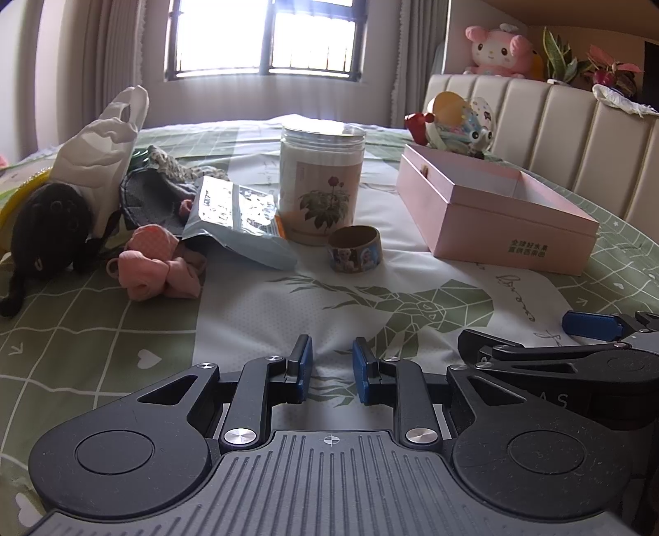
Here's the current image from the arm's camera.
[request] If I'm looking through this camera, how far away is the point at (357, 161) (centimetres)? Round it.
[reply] 25
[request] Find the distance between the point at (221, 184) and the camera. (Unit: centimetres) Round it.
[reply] 28
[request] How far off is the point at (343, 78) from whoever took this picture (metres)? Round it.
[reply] 1.97
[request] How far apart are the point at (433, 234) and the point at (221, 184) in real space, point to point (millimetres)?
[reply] 208
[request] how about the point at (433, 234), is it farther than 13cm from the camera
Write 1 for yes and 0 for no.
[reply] 1
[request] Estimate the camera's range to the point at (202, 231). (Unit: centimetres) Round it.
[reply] 20
